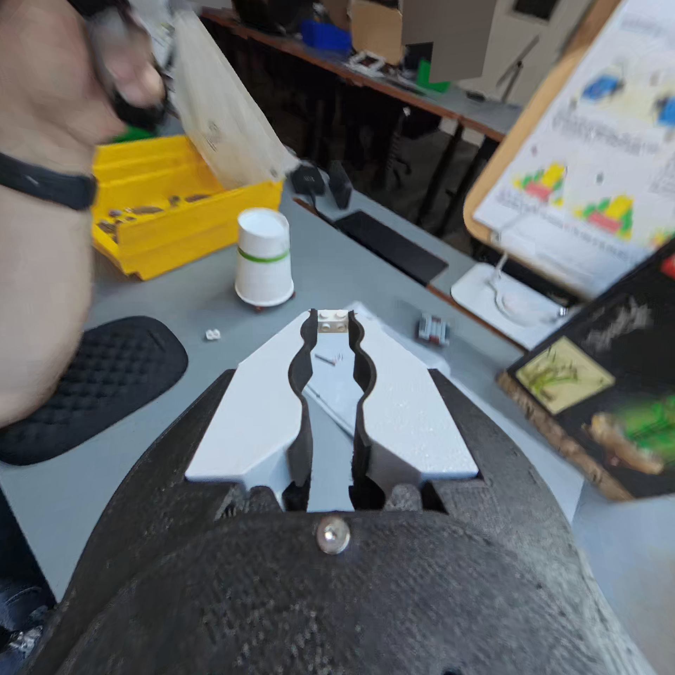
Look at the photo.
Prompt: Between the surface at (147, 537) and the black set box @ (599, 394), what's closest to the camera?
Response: the surface at (147, 537)

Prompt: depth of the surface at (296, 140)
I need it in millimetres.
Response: ~2747 mm

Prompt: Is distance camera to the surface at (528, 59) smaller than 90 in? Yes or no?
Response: no

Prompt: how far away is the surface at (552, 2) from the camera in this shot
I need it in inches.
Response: ~113.9 in

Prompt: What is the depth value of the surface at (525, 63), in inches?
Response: ~127.8 in

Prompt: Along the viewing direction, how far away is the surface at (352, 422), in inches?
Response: ~13.5 in

